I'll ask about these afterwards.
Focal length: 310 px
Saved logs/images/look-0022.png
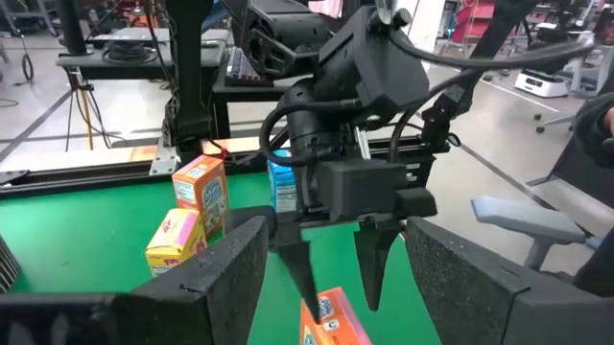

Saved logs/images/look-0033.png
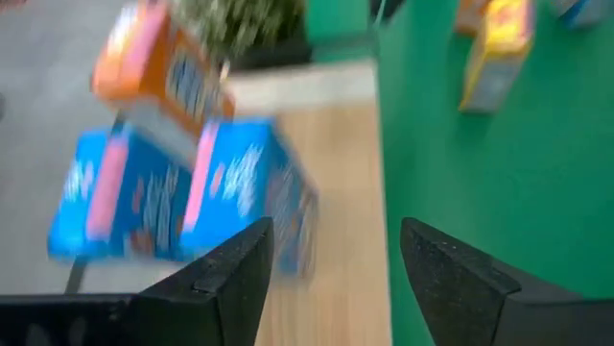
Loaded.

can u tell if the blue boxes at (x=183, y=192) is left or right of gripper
left
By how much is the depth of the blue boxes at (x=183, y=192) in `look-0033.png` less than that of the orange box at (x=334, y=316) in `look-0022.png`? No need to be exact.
5 centimeters
